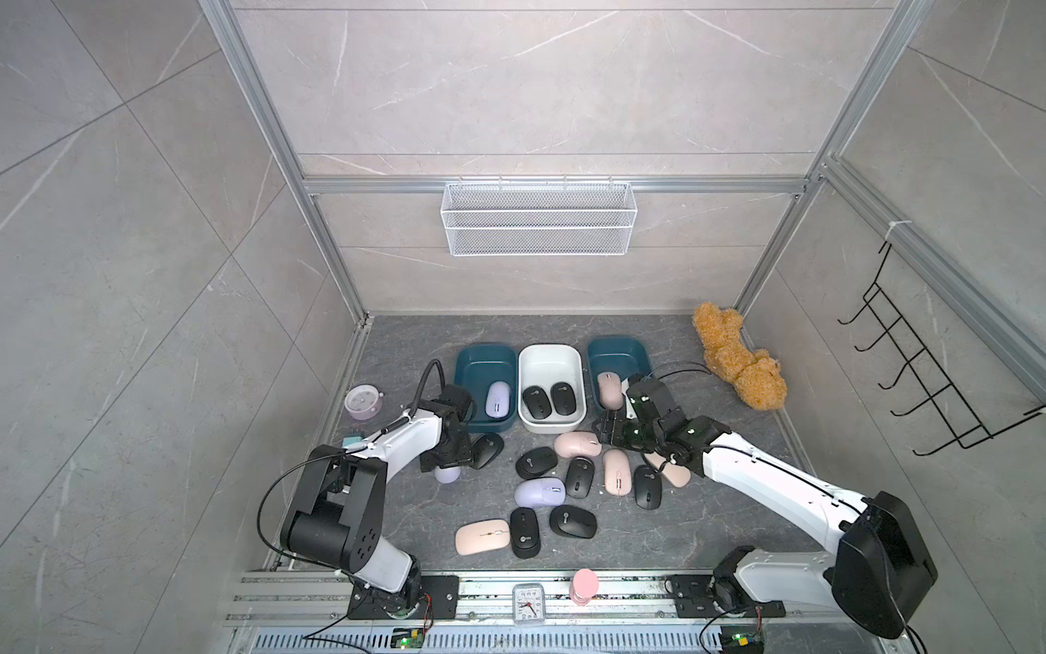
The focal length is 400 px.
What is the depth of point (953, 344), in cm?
65.3
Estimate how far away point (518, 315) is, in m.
1.234
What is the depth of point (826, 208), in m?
0.931
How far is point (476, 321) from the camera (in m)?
1.221
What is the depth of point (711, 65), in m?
0.772
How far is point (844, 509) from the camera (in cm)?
44.4
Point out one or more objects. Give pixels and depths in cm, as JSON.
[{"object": "white wire mesh basket", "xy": [474, 223], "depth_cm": 90.3}, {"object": "black mouse", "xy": [646, 478], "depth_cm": 87.3}, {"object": "pink cylinder cup", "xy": [584, 585], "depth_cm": 68.9}, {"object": "white square desk clock", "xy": [529, 599], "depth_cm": 73.4}, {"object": "purple round alarm clock", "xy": [363, 401], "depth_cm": 100.2}, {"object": "black wire hook rack", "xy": [964, 429], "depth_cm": 59.5}]
